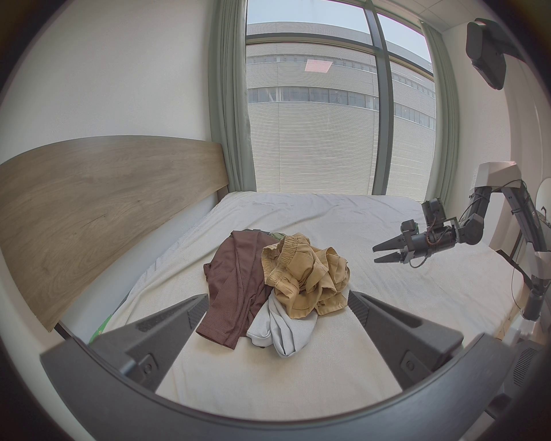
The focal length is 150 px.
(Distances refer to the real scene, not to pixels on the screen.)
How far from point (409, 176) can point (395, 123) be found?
611 mm

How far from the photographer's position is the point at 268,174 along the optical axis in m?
1.420

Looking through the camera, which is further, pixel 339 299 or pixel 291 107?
pixel 291 107

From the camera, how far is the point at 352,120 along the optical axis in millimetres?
1199

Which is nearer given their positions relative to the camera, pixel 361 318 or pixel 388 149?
pixel 361 318

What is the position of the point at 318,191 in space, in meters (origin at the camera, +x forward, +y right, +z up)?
(1.472, 0.432, 0.304)

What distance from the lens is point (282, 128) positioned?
125.7cm

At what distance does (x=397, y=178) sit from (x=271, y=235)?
164.3 cm

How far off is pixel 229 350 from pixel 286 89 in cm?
174.4

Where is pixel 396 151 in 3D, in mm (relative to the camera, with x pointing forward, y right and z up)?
(1214, 1275, 736)

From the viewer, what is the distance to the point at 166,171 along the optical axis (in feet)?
1.905

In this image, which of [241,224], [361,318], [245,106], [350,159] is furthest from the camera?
[350,159]

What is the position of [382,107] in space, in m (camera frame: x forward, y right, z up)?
(1.081, 1.097, 1.159)

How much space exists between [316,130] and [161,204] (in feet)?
4.509

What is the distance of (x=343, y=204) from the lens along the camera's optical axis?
105.8 cm

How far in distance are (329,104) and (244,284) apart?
1.605m

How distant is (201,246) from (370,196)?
1.461 metres

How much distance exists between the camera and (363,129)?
122.9cm

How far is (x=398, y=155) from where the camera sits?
122.7cm

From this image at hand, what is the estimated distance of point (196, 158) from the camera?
839 mm

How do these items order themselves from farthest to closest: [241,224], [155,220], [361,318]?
[241,224] > [155,220] > [361,318]

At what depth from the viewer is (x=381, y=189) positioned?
4.517ft

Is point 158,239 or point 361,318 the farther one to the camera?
point 158,239
